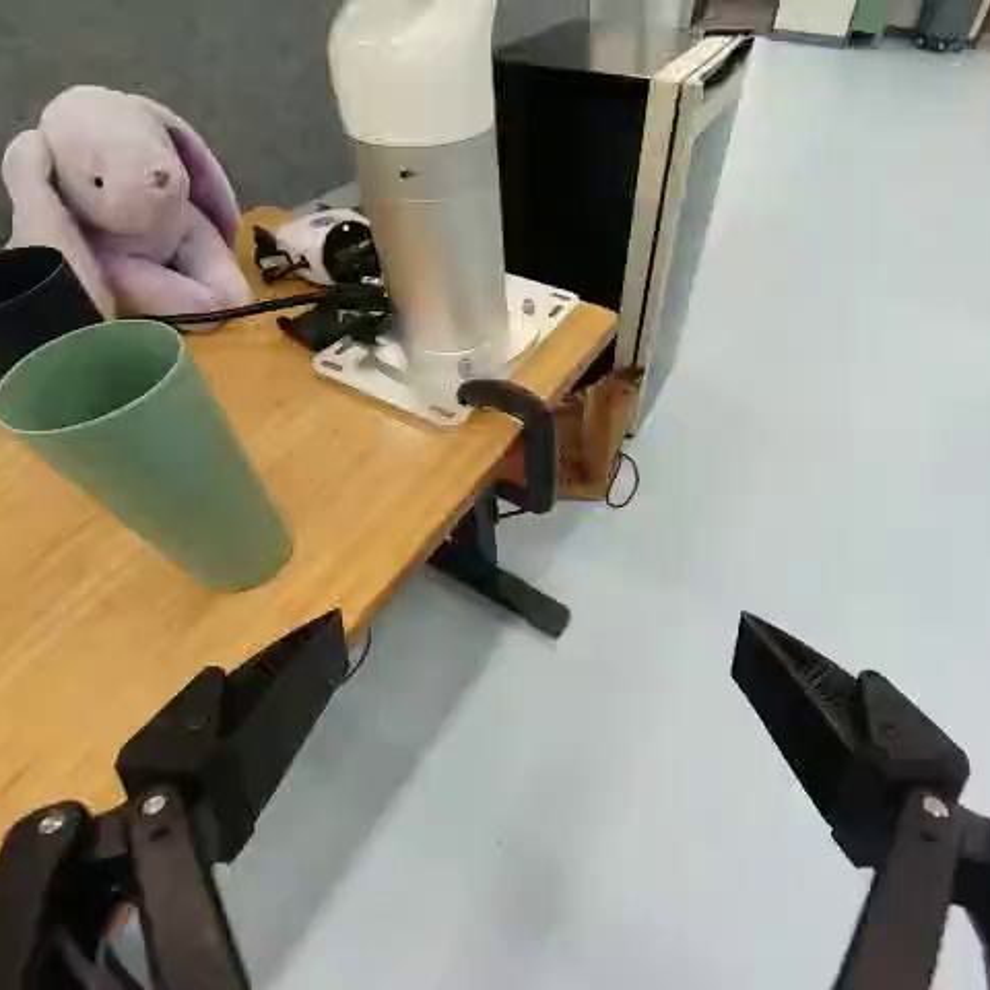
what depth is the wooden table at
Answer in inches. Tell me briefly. Depth: 13.1 inches.
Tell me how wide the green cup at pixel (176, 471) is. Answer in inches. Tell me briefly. 3.3 inches
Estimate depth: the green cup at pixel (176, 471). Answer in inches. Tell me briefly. About 10.3 inches.
